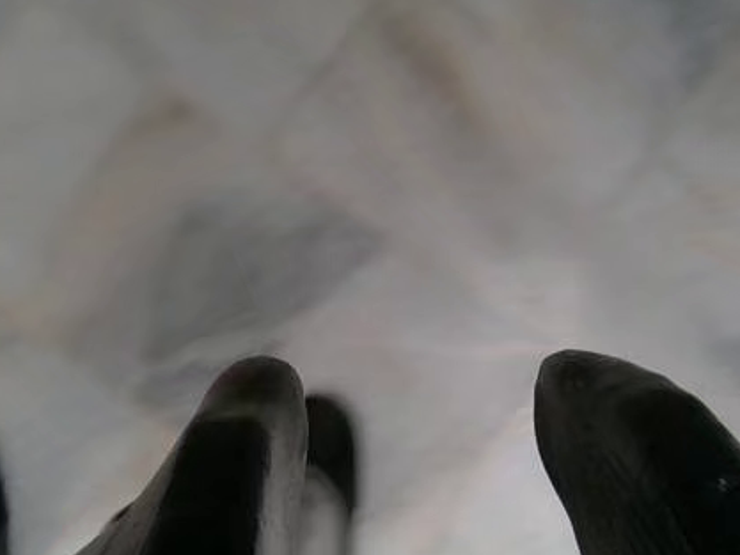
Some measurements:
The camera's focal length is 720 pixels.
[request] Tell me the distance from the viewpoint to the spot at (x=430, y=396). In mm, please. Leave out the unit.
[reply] 644
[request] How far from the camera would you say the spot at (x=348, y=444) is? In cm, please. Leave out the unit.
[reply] 63.7
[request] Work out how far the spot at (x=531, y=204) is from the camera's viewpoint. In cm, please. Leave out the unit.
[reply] 66.7
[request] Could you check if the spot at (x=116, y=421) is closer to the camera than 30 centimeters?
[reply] No.
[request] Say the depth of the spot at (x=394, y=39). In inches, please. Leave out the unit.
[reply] 27.2
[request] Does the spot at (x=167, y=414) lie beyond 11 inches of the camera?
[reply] Yes.
